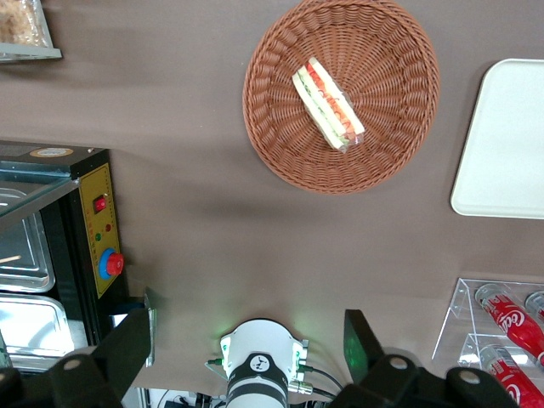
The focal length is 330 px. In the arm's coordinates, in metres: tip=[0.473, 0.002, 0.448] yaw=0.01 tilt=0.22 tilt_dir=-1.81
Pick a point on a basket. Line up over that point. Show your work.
Basket: at (280, 153)
Going straight down, the gripper lands at: (278, 146)
Gap right in the picture ≈ 0.004 m
Gap up in the picture ≈ -0.011 m
Picture right, in the arm's axes = (cos(yaw), sin(yaw)) = (cos(0.01), sin(0.01)) = (1.000, 0.010)
Picture up, in the arm's axes = (-sin(yaw), cos(yaw)) = (-0.010, 1.000)
Move = gap right × picture right + gap up × picture up = 0.004 × (1.000, 0.010) + (-0.011) × (-0.010, 1.000) = (0.004, -0.011) m
Target = tip + move = (0.473, 0.002) + (0.004, -0.011) = (0.477, -0.009) m
Length of the move = √(0.004² + (-0.011)²) = 0.012 m
Lined up already (within 0.02 m)? 0.012 < 0.02, so yes
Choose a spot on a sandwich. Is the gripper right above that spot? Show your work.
Sandwich: at (327, 104)
Going straight down, the gripper lands at: (278, 146)
Gap right in the picture ≈ 0.072 m
Gap up in the picture ≈ 0.073 m
Picture right, in the arm's axes = (cos(yaw), sin(yaw)) = (cos(0.01), sin(0.01)) = (1.000, 0.010)
Picture up, in the arm's axes = (-sin(yaw), cos(yaw)) = (-0.010, 1.000)
Move = gap right × picture right + gap up × picture up = 0.072 × (1.000, 0.010) + 0.073 × (-0.010, 1.000) = (0.071, 0.074) m
Target = tip + move = (0.473, 0.002) + (0.071, 0.074) = (0.544, 0.076) m
Length of the move = √(0.071² + 0.074²) = 0.103 m
Lined up (within 0.02 m)? 0.103 ≥ 0.02, so no
